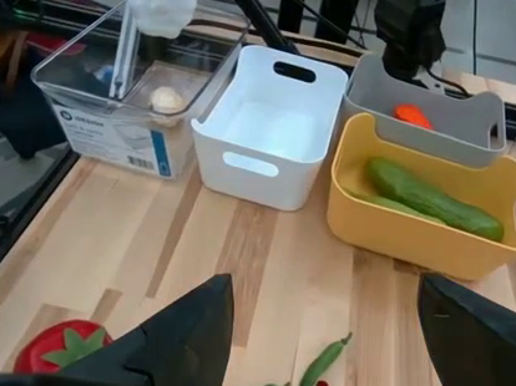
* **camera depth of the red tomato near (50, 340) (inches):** 10.4
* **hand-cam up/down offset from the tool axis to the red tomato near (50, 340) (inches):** 4.3 down
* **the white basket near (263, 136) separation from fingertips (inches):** 17.4
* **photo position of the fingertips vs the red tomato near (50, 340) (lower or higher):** higher
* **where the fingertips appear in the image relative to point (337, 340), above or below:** above
